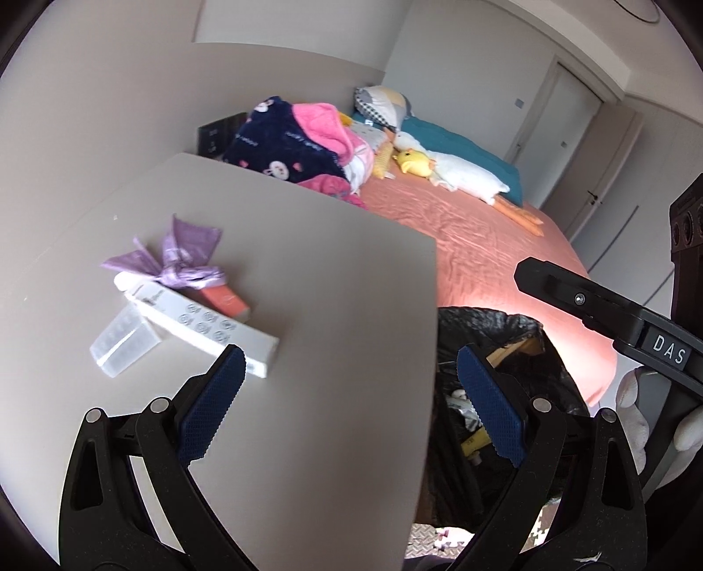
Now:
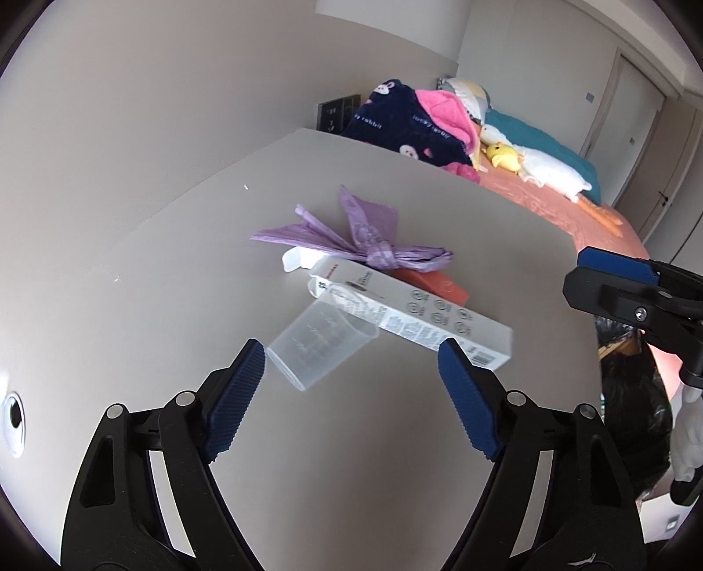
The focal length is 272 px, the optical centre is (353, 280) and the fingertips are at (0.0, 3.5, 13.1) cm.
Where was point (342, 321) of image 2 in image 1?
[138, 329]
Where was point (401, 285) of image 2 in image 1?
[181, 300]
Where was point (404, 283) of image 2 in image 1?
[185, 299]
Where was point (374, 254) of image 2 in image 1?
[164, 276]
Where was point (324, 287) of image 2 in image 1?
[133, 303]
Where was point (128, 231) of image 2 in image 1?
[32, 259]
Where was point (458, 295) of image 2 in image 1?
[235, 308]
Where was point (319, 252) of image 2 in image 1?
[135, 275]
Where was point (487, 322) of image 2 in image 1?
[249, 331]
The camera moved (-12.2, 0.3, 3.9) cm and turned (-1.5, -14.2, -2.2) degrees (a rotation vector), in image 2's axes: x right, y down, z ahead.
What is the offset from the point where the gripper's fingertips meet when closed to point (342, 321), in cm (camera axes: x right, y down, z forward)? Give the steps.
In image 1: (138, 329)
Lens distortion: too large to triangulate
Estimated depth: about 17.8 cm
Right of the camera = (x - centre x) * depth / focal length = (342 - 353) * 17.8 / 272 = -0.7 cm
Down from the camera = (y - centre y) * depth / focal length = (321 - 280) * 17.8 / 272 = 2.7 cm
From the fingertips = (right, down, depth) - fingertips = (-0.7, 2.7, 17.8) - (0.0, 3.5, 13.1) = (-0.7, -0.8, 4.7) cm
Between the fingers? no
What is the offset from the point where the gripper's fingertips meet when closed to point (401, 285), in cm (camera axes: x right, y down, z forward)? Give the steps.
In image 1: (181, 300)
Lens distortion: too large to triangulate
Estimated depth: about 17.9 cm
Right of the camera = (x - centre x) * depth / focal length = (401 - 353) * 17.9 / 272 = 3.2 cm
Down from the camera = (y - centre y) * depth / focal length = (285 - 280) * 17.9 / 272 = 0.3 cm
From the fingertips = (right, down, depth) - fingertips = (3.2, 0.3, 17.9) - (0.0, 3.5, 13.1) = (3.2, -3.2, 4.8) cm
Between the fingers? no
